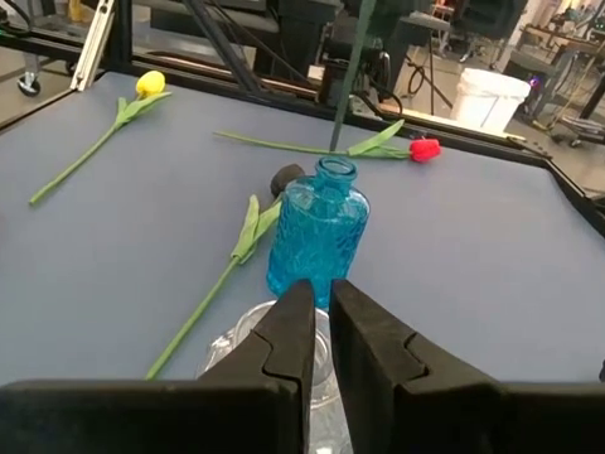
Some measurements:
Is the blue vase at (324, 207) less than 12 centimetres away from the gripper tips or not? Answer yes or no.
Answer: No
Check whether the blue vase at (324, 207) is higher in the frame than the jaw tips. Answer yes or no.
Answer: Yes.
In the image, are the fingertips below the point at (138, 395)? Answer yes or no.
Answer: No.
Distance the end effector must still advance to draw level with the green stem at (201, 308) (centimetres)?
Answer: That'd be 15.9 centimetres.
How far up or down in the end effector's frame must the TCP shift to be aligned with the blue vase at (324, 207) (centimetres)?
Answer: Shift 3.2 centimetres down.
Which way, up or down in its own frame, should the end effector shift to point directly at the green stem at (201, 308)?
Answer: Go down.
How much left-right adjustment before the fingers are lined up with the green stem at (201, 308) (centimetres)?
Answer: Something like 7.0 centimetres left.
